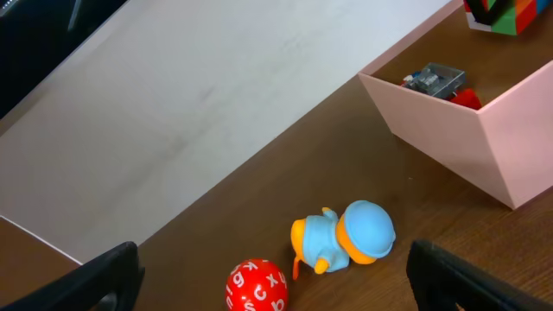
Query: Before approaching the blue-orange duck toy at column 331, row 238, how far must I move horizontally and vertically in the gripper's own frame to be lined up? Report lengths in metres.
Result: 0.054 metres right, then 0.123 metres down
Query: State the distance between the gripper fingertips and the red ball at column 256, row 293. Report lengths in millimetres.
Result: approx. 192 millimetres
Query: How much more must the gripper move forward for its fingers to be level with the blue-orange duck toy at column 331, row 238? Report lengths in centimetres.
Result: approx. 14.2 centimetres
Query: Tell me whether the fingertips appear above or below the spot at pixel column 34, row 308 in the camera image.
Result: above
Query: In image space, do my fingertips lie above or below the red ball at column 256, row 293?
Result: above
